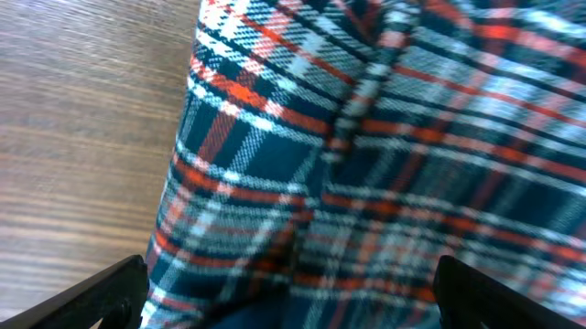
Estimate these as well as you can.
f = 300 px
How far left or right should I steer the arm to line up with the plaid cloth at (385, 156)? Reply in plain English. Centering the tool tip on the plaid cloth at (385, 156) calls for a sideways translation of 35 mm to the right.
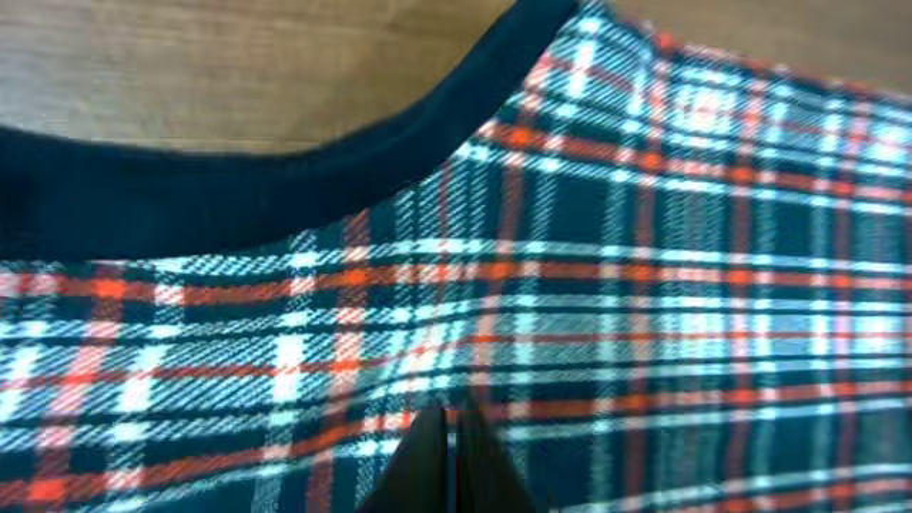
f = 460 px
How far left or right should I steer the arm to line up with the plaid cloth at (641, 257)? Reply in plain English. Centering the tool tip on the plaid cloth at (641, 257) calls for a sideways translation of 59 mm to the right.
